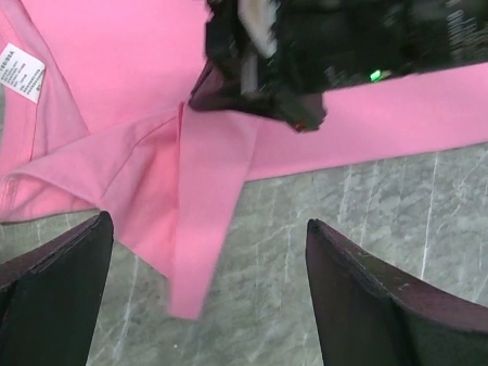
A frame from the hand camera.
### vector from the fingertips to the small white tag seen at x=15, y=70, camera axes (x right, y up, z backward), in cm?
-15.6, 10.0, -17.7

